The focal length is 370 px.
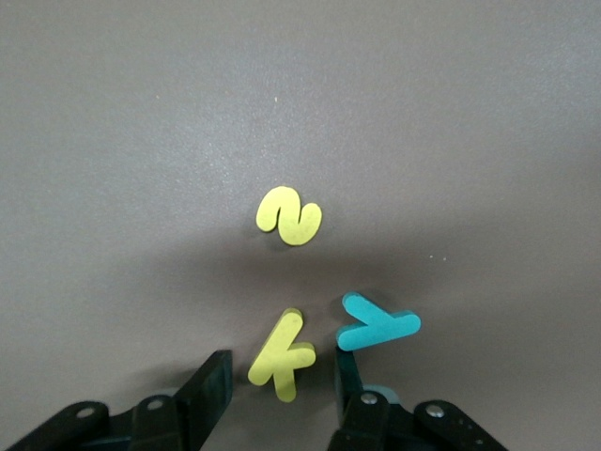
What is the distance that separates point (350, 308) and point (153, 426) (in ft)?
0.27

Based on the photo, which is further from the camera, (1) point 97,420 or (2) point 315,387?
(2) point 315,387

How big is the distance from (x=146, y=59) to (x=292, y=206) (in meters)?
0.08

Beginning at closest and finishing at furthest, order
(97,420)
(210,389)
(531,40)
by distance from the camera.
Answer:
1. (97,420)
2. (210,389)
3. (531,40)

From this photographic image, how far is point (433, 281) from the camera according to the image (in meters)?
0.16

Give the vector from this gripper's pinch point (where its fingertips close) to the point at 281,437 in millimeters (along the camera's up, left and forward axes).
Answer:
(-27, -1, -8)

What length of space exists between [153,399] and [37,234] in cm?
8.5

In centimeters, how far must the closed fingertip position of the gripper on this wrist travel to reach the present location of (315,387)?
1.8

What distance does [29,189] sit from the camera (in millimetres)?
145

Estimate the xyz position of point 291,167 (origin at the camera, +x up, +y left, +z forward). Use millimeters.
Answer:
(26, 5, 151)

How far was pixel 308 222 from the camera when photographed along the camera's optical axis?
145mm

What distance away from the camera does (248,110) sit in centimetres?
14.8

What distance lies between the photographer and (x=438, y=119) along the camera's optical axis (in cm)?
15.3

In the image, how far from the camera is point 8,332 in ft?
0.48

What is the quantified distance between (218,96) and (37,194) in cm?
8.3

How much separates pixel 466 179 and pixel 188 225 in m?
0.12

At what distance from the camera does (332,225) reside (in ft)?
0.50

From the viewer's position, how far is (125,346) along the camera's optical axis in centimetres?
15.0

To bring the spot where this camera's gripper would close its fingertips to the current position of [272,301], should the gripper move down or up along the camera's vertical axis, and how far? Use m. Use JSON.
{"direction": "up", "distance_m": 0.032}

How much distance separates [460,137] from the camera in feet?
0.51

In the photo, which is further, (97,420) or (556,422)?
(556,422)

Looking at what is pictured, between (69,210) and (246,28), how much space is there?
0.337 ft

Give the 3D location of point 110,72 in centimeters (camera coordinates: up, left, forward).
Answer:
(6.3, 7.7, 14.4)

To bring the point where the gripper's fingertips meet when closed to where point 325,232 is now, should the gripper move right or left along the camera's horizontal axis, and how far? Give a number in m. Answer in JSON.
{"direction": "right", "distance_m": 0.020}

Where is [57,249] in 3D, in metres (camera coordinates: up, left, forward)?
(-0.008, 0.100, 0.147)

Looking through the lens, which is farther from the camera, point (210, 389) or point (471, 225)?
point (471, 225)

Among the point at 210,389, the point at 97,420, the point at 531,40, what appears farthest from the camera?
the point at 531,40
